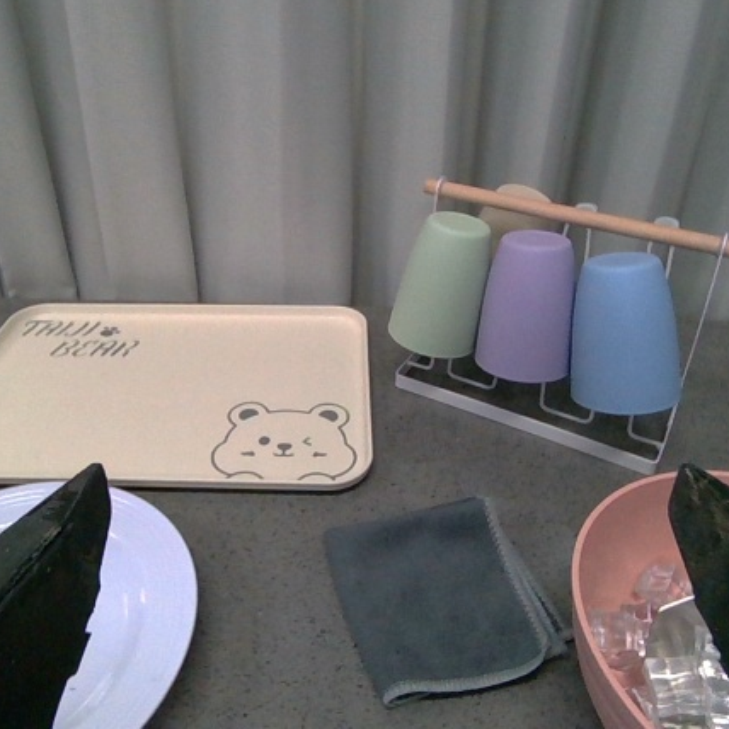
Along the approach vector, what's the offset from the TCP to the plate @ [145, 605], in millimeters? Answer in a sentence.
In the gripper's forward direction, the gap from the tips to the plate @ [145, 605] measures 191 millimeters.
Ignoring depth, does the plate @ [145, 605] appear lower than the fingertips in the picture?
Yes.
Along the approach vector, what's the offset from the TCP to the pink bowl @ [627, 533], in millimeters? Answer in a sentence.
In the gripper's forward direction, the gap from the tips to the pink bowl @ [627, 533] measures 203 millimeters.
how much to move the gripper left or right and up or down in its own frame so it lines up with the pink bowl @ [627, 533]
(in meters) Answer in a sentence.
Move the gripper 0.170 meters to the right and 0.229 meters down.
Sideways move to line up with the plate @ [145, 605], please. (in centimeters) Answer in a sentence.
The arm's lateral step to align the jaws with the plate @ [145, 605] is 11.3 centimeters to the left.
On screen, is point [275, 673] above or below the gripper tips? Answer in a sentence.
In the picture, point [275, 673] is below the gripper tips.
